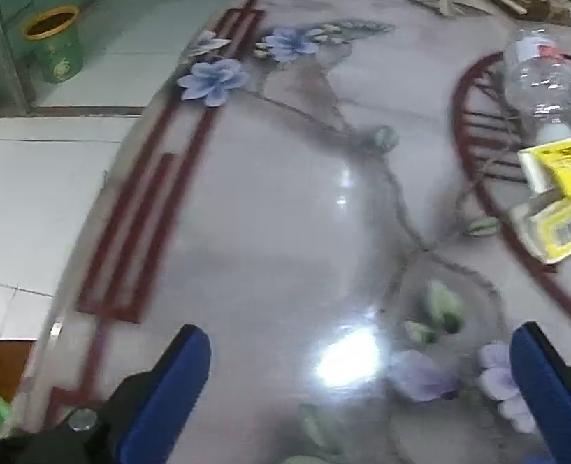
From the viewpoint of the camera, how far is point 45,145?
1386mm

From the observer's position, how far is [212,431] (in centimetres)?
18.1

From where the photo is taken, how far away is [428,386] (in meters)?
0.193

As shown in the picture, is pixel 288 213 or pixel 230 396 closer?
pixel 230 396

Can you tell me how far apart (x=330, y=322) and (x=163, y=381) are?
0.133m

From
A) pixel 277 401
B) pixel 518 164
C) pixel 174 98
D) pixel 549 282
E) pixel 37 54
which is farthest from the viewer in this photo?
pixel 37 54

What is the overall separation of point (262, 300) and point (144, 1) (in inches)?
95.50

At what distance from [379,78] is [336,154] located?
0.109 meters

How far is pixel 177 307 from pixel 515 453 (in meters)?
0.186

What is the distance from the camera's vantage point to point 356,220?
25.5 centimetres

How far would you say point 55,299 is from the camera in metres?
0.225

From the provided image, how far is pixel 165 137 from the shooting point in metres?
0.296

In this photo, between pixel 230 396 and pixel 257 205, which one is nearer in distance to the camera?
pixel 230 396

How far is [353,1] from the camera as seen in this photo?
0.449m

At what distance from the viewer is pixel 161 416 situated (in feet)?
0.290

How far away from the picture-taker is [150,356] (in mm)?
203

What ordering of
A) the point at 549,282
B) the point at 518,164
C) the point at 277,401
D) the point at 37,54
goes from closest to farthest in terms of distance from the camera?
the point at 277,401
the point at 549,282
the point at 518,164
the point at 37,54

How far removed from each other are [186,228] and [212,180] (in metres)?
0.039

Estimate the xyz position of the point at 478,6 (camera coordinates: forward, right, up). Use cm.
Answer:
(47.8, 24.8, 30.5)

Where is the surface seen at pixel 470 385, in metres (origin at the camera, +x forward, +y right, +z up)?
(0.192, 0.090, -0.079)

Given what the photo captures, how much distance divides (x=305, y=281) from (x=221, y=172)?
0.096 metres

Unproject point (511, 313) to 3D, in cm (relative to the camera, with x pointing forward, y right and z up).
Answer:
(21.5, 12.6, -4.8)

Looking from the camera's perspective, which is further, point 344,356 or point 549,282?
point 549,282
